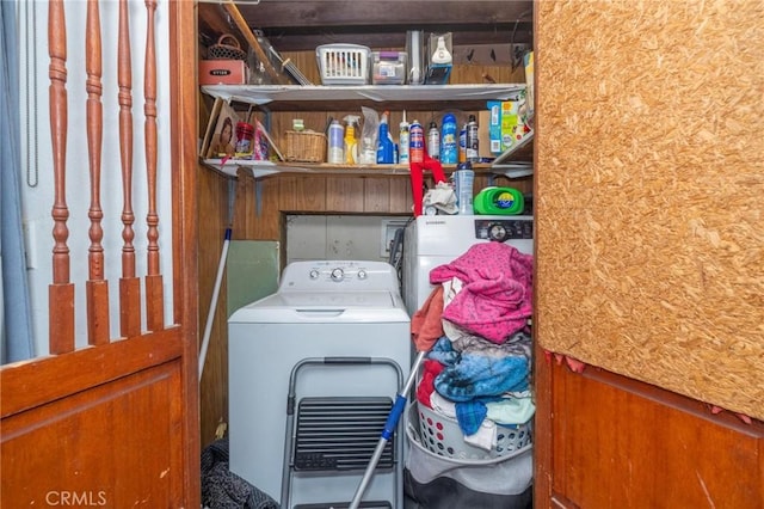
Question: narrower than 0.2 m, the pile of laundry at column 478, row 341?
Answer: no

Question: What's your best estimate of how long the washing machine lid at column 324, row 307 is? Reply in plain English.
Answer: The length of the washing machine lid at column 324, row 307 is about 0.70 m.

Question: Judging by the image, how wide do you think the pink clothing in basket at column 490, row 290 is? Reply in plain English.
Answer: The span of the pink clothing in basket at column 490, row 290 from edge to edge is 0.37 m.

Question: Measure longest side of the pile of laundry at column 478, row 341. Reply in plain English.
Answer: The longest visible dimension of the pile of laundry at column 478, row 341 is 0.73 m.

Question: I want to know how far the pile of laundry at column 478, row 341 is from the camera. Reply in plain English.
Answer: The camera sees the pile of laundry at column 478, row 341 at a depth of 1.52 m.

